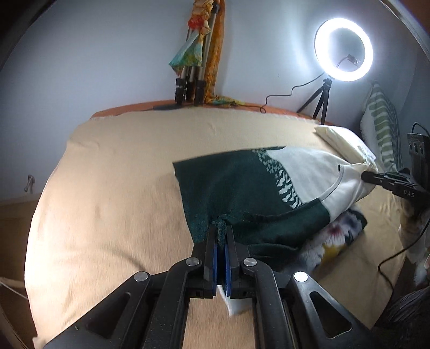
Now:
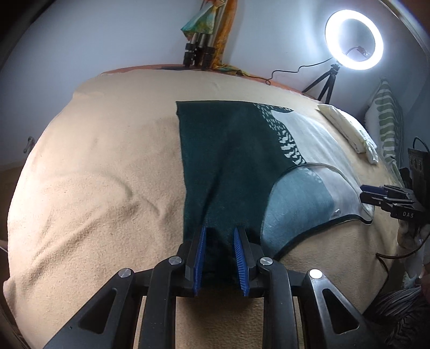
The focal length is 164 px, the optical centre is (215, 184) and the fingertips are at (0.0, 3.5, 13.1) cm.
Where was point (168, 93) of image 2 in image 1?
[164, 143]
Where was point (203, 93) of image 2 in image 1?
[199, 139]
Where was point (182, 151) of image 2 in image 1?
[187, 222]
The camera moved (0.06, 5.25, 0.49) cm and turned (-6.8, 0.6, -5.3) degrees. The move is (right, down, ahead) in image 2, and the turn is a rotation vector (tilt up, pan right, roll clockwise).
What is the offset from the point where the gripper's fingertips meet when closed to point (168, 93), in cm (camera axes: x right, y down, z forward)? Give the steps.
Same point in image 1: (164, 143)
Lens distortion: too large to triangulate
Estimated depth ≈ 24.5 cm
Right of the camera ≈ -8.1 cm
Down from the camera ≈ -16.0 cm
Offset = (right, down, depth) - fingertips = (-8.1, -16.0, 24.5) - (0.0, 3.5, 13.1) = (-8.1, -19.5, 11.4) cm
Is that point where the fingertips would close? no
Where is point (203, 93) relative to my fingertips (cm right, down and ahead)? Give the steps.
Same point in image 1: (199, 139)
Lens distortion: too large to triangulate
Estimated depth ≈ 26.4 cm
Right of the camera ≈ -2.3 cm
Down from the camera ≈ -16.6 cm
Offset = (right, down, depth) - fingertips = (-2.3, -16.6, 26.4) - (0.0, 3.5, 13.1) = (-2.3, -20.1, 13.3) cm
Is that point where the fingertips would close? no
